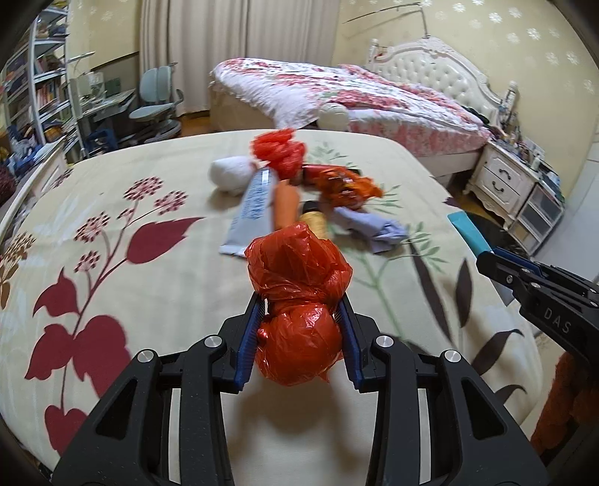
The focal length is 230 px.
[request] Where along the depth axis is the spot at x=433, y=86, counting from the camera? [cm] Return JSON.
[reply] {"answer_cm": 169.4}
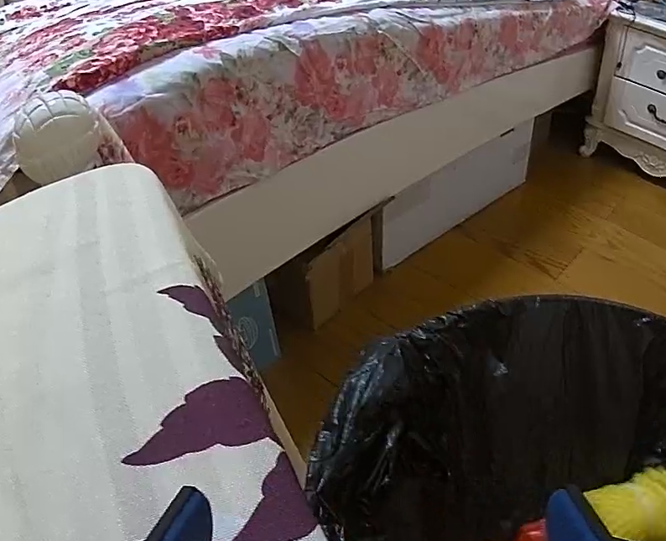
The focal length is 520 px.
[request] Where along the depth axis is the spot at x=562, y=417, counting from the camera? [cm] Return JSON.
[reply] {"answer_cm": 27.8}
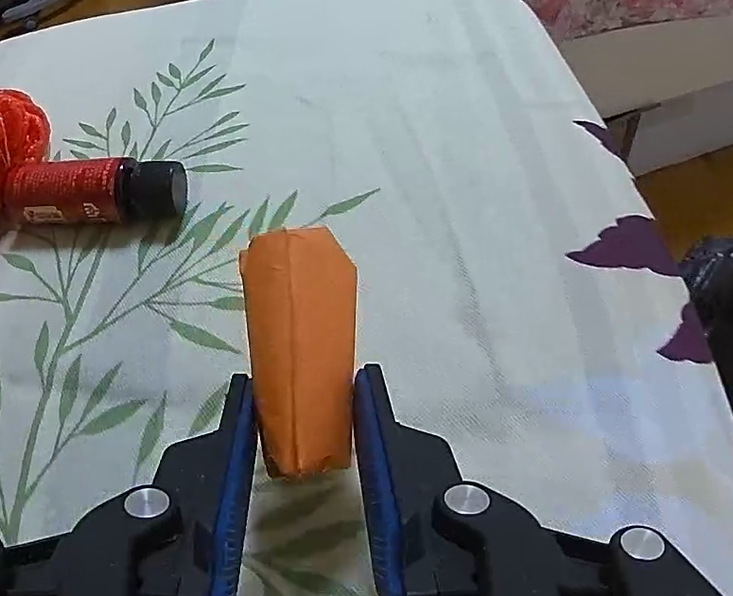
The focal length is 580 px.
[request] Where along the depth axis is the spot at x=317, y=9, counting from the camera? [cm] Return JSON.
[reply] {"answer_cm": 29.7}
